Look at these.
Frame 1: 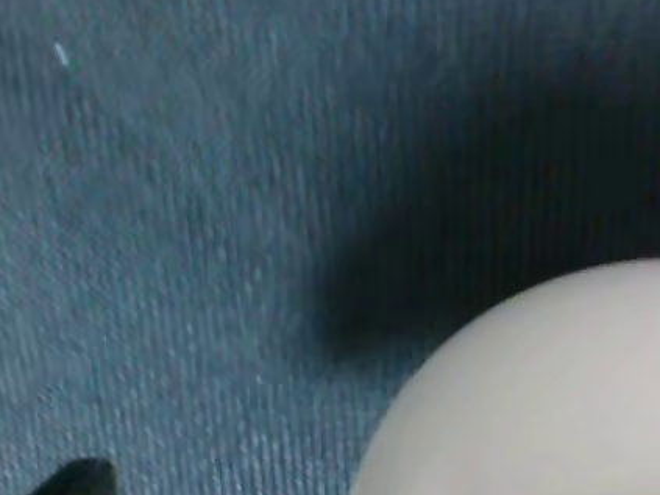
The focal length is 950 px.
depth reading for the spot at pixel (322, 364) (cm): 15.8
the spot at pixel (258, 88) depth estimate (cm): 14.3
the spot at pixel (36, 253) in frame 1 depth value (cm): 16.0
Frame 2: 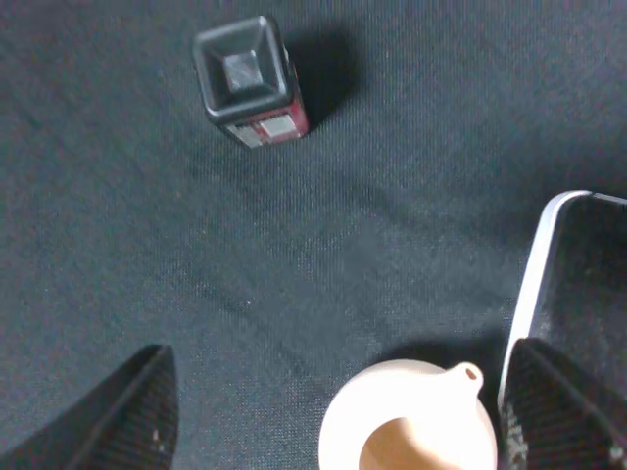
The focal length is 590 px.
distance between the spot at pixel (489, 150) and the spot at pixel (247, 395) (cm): 19.3
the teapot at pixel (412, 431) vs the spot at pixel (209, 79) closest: spot at pixel (209, 79)
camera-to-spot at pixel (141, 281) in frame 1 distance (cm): 15.8
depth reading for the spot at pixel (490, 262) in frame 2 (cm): 32.9
